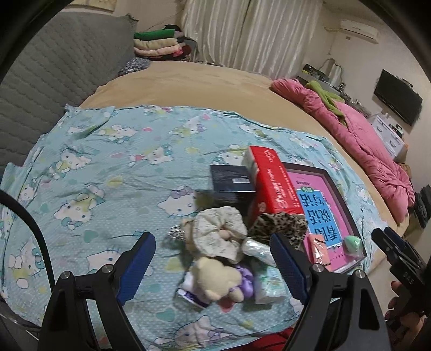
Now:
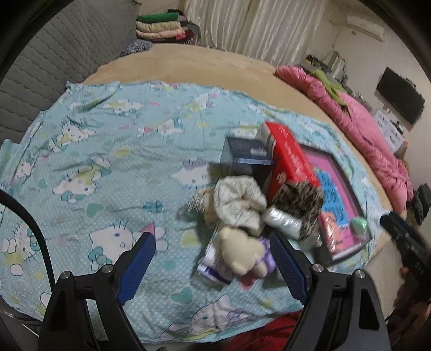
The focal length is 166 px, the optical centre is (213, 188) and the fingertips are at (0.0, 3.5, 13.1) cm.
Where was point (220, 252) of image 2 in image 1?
[196, 280]
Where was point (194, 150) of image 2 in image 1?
[181, 178]
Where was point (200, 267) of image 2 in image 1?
[179, 292]
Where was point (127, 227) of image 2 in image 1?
[119, 252]
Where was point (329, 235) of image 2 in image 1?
[316, 257]
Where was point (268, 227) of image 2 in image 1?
[246, 255]
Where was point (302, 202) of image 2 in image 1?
[280, 231]
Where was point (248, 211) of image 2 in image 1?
[226, 241]
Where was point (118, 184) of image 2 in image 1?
[111, 212]
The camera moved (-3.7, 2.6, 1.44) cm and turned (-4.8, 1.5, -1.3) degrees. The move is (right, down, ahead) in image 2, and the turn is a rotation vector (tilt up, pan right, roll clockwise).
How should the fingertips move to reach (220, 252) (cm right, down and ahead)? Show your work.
In image 1: (196, 280)
Lens distortion: too large to triangulate
Depth by eye ≈ 19.3 cm
Right of the camera ≈ 0.8 cm
Down from the camera ≈ 7.8 cm
Offset = (right, down, depth) − fingertips = (0.8, 7.8, 19.3) − (0.0, 3.5, 13.1) = (0.8, 4.3, 6.2) cm
Between the fingers? no
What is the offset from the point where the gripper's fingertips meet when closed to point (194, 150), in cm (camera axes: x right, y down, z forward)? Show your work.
In image 1: (181, 178)
Lens distortion: small
With the camera's turn undone = (181, 178) rotated by (4.8, -1.5, 1.3) degrees = (177, 163)
Shift in x = 177 − 194 = -17 px
Pixels from centre = 177 − 213 = -36 px
Depth = (focal length × move right − pixels from centre × move ahead) / shift = (166 × (-3.7) − (-36) × 1.44) / (-17) = (-614.2 − (-51.84)) / (-17) = -562.36 / (-17) = 33.1 cm
Right of the camera ≈ -4.1 cm
Down from the camera ≈ -7.8 cm
Offset = (right, down, depth) − fingertips = (-4.1, -7.8, 33.1) − (0.0, 3.5, 13.1) = (-4.1, -11.3, 20.0) cm
Between the fingers? no
